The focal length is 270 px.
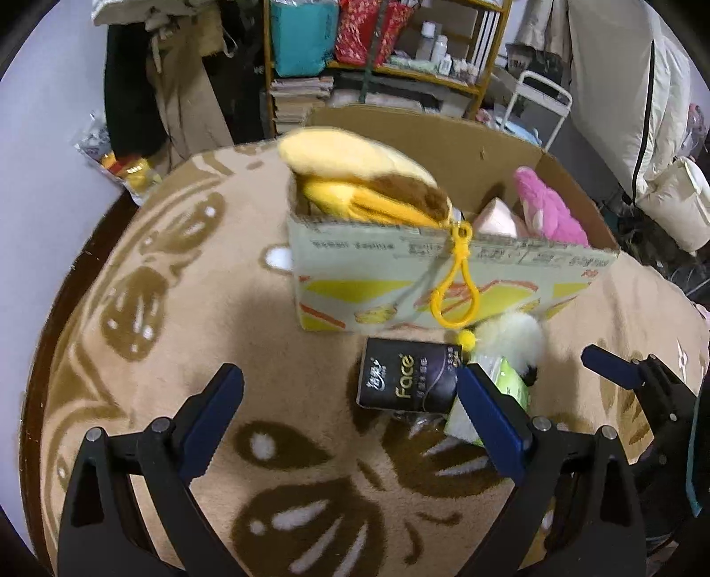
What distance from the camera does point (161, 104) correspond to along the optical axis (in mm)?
533

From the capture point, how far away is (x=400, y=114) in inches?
7.54

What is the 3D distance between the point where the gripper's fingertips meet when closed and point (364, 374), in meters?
0.041

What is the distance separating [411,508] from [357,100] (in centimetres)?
97.6

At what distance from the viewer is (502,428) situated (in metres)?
0.069

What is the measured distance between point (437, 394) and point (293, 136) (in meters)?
0.164

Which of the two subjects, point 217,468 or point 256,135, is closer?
point 217,468

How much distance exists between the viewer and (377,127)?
20.0 centimetres

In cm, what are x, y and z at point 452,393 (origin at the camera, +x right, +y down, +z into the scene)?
(6.3, 6.5, 15.3)

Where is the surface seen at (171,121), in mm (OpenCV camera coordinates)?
(-575, -537, 610)

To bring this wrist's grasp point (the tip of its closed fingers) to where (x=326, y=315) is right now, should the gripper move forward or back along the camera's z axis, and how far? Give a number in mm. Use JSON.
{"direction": "forward", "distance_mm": 44}

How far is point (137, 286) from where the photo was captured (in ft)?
0.677

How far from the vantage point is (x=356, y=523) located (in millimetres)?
134

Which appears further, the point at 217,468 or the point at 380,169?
the point at 217,468

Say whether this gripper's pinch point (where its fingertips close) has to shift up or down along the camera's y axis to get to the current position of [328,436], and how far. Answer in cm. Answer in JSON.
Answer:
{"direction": "down", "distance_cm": 6.3}

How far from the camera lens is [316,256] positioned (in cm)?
12.3

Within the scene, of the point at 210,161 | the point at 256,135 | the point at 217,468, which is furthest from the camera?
the point at 256,135

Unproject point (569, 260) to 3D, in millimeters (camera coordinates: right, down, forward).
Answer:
(141, -18, 134)

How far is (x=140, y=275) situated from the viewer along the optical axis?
212mm

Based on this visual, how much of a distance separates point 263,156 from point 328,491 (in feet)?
1.225

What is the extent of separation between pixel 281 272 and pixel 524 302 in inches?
7.79

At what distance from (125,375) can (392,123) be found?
322mm

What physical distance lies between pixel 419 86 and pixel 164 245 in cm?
88.7

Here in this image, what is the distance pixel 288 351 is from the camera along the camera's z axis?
7.45 inches

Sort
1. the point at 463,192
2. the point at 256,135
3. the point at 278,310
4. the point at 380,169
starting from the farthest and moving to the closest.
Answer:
the point at 256,135 → the point at 463,192 → the point at 278,310 → the point at 380,169

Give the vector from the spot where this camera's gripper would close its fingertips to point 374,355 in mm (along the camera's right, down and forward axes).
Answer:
(15, 7, 40)

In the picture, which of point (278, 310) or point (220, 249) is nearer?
point (278, 310)
